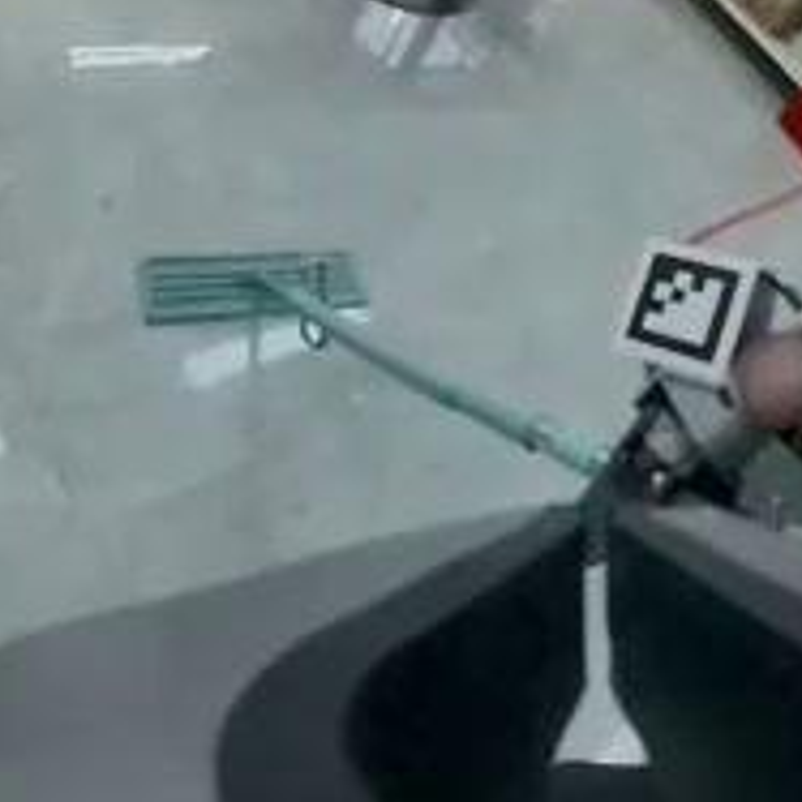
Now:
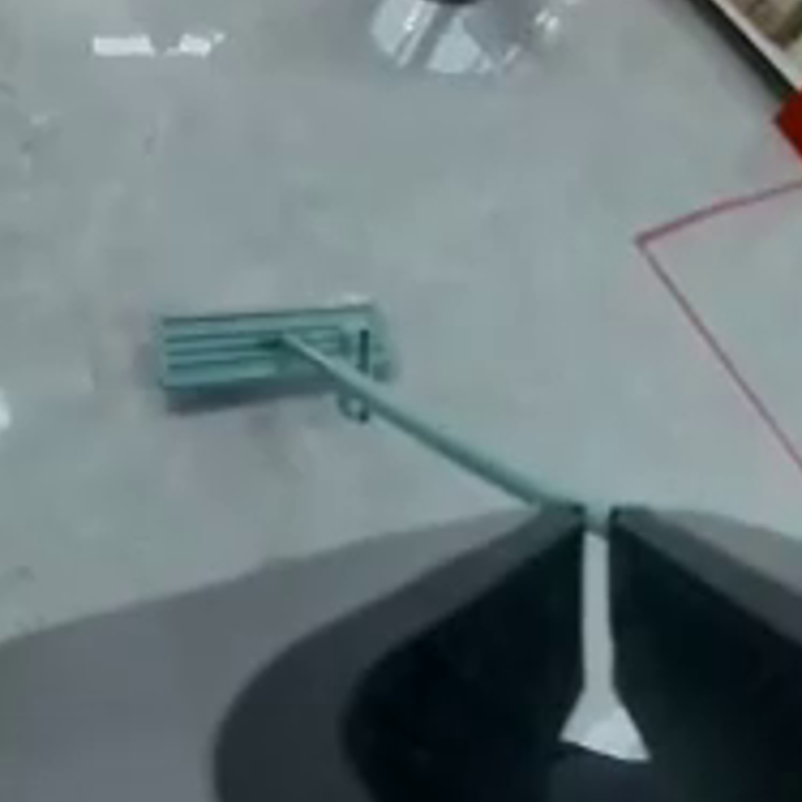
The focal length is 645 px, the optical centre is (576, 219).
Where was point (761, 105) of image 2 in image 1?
[764, 103]
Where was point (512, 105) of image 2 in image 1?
[504, 117]
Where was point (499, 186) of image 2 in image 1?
[494, 216]
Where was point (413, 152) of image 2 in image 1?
[401, 184]
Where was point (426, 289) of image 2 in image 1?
[420, 340]
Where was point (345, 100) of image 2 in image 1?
[325, 131]
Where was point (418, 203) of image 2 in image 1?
[408, 243]
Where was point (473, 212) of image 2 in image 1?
[468, 247]
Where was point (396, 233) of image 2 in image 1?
[386, 279]
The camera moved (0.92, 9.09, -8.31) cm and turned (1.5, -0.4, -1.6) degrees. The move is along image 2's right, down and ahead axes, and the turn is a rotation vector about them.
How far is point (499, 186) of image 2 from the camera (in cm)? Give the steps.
Same point in image 1: (494, 216)
Lens distortion: small
Corrected for the turn = (494, 216) rotated by (-1.5, 0.4, 1.6) degrees = (498, 231)
Shift in y = 231 - 186 = 45 px
Pixels from centre = 231 - 219 = 12 px
Depth = (focal length * move down - pixels from centre * move ahead) / shift = (645 * 9.09 - 12 * (-8.31)) / 45 = (5863.05 - (-99.72)) / 45 = 5962.77 / 45 = 132.5 cm
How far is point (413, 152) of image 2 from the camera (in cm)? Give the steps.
Same point in image 1: (401, 184)
Lens distortion: small
Corrected for the turn = (401, 184) rotated by (-1.5, 0.4, 1.6) degrees = (407, 196)
Shift in y = 196 - 152 = 44 px
Pixels from centre = 196 - 219 = -23 px
Depth = (focal length * move down - pixels from centre * move ahead) / shift = (645 * 9.09 - (-23) * (-8.31)) / 44 = (5863.05 - 191.13) / 44 = 5671.92 / 44 = 128.9 cm
